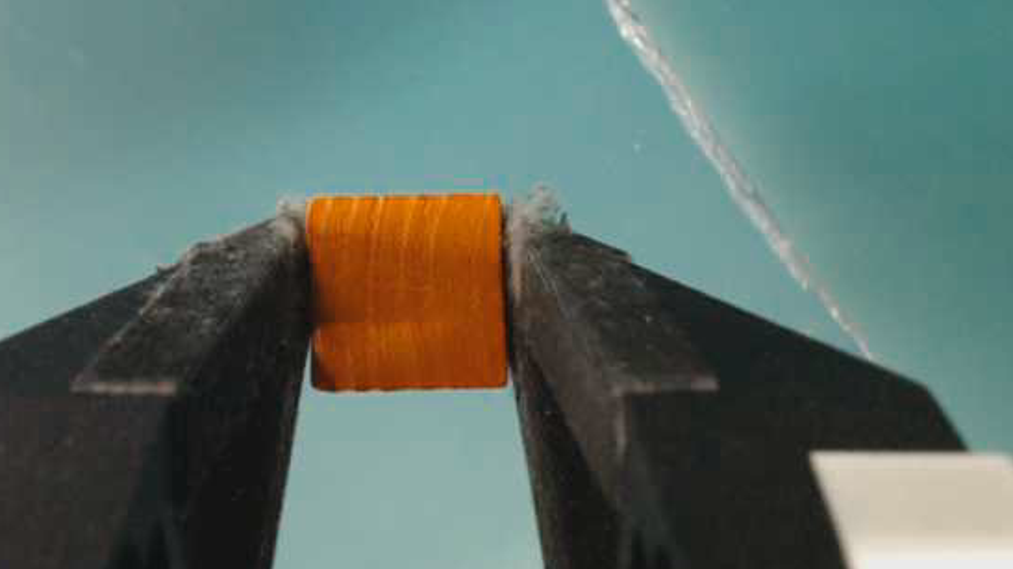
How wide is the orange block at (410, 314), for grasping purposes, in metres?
Best guess: 0.022 metres.
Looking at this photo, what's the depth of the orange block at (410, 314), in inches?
5.4 inches, roughly.
